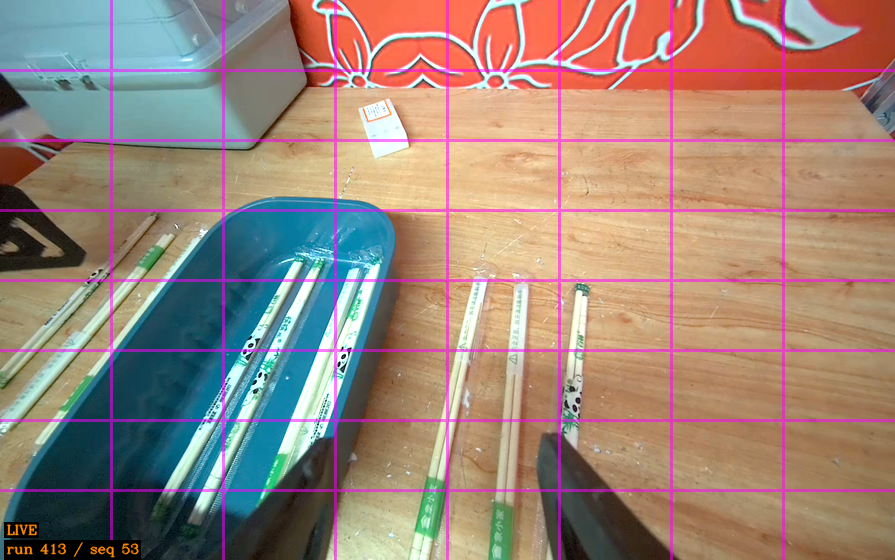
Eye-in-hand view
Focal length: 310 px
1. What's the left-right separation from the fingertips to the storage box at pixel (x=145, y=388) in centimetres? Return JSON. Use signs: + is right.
{"right_cm": -20.4}
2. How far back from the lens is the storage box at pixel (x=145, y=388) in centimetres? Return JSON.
{"result_cm": 21.6}
